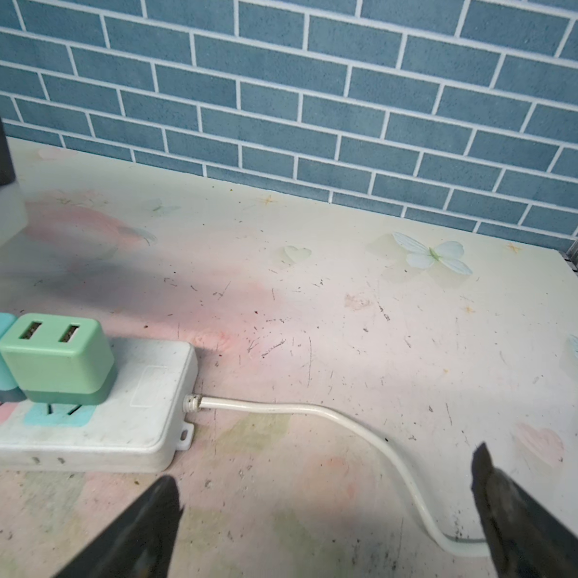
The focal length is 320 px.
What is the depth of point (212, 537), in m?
0.183
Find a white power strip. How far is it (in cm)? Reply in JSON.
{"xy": [136, 430], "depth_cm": 18.7}
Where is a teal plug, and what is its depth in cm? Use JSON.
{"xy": [55, 350], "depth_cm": 16.5}
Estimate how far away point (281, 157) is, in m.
0.527
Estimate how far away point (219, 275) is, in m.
0.350
